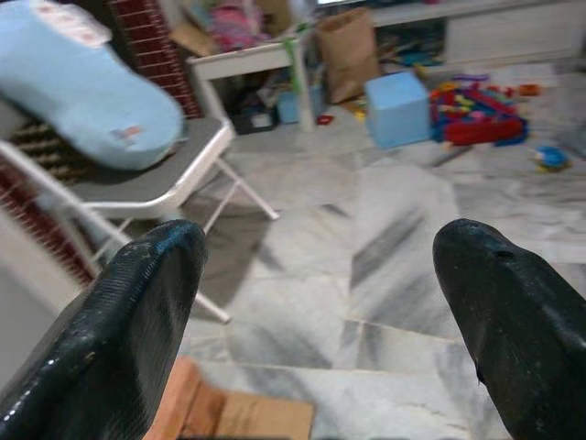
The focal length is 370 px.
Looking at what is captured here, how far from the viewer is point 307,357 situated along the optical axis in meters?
0.90

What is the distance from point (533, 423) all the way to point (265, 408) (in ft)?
2.85

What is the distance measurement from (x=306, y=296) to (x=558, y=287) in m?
0.99

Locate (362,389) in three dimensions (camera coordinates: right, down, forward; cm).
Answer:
(15.0, 37.8, 82.7)

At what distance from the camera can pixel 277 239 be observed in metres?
1.23

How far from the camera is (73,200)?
837 millimetres

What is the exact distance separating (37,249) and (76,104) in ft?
1.33

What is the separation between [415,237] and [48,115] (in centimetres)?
99.0

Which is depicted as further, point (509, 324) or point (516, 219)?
point (516, 219)

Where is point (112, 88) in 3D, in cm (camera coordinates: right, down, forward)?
(-44.2, -31.7, 89.2)

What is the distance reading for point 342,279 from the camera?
3.445ft

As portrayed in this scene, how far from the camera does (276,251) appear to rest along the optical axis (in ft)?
3.88

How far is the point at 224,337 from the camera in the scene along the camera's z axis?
0.99 meters

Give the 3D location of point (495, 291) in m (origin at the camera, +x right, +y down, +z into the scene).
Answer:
(0.040, 0.014, 0.074)

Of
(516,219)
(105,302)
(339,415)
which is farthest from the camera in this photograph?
(516,219)

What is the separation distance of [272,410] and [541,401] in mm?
867

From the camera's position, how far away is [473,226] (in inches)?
3.52

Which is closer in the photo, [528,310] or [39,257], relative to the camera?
[528,310]

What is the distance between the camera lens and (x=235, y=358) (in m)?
0.94

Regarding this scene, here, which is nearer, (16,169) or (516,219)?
(16,169)

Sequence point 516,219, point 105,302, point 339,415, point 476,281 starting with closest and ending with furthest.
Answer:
1. point 105,302
2. point 476,281
3. point 339,415
4. point 516,219

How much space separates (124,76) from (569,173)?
4.413 ft

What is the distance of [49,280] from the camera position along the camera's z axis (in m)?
1.00
